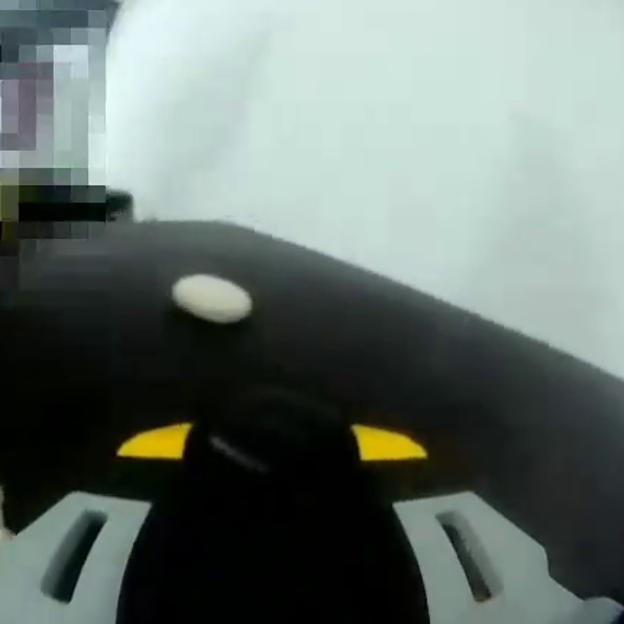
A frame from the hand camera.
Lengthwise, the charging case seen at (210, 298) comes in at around 0.064 m.
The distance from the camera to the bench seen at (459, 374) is 0.206 m.
